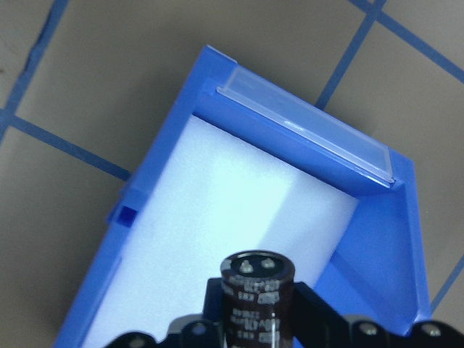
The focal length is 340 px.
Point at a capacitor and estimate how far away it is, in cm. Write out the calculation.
Location: (257, 275)
Endpoints: (222, 299), (291, 299)
Apparent span = 291 − 222 = 69 px
Real span ≈ 2.8 cm
Depth = focal length × real span / apparent span = 340 × 2.8 / 69 = 13.8 cm
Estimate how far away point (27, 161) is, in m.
0.313
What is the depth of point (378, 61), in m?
0.334
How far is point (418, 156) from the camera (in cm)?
35.9
